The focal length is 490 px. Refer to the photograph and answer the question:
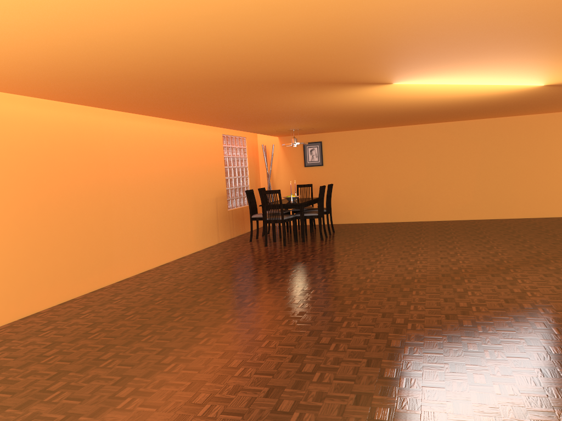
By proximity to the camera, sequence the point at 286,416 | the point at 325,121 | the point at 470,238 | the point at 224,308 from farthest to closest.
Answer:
the point at 325,121, the point at 470,238, the point at 224,308, the point at 286,416

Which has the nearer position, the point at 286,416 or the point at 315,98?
the point at 286,416

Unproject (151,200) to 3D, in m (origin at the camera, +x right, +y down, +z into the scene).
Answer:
(-1.55, -0.11, 5.82)

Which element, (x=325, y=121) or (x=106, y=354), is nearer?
(x=106, y=354)

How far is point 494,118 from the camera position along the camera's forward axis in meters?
8.18

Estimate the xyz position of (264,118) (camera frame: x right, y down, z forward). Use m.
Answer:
(-0.21, -1.14, 6.02)

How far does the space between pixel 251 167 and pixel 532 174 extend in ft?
15.9

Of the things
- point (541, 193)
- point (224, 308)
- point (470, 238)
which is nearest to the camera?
point (224, 308)

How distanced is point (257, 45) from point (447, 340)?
6.52 ft

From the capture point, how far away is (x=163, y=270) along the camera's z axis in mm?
5617

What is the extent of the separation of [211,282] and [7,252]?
5.95 feet

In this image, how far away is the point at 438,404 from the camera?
6.90ft

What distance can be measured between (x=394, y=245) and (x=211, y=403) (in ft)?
14.6

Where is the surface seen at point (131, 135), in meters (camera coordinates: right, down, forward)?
(-1.68, -0.85, 5.49)

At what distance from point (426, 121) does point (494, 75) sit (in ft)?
13.4

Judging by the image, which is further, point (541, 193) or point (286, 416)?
point (541, 193)

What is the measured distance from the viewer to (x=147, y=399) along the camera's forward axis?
233 cm

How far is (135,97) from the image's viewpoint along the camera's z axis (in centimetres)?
389

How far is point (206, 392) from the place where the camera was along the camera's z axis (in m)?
2.37

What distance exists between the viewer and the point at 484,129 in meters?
8.25

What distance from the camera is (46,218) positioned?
4.23m

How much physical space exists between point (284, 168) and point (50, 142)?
5.46 m

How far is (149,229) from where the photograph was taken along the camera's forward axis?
575 cm
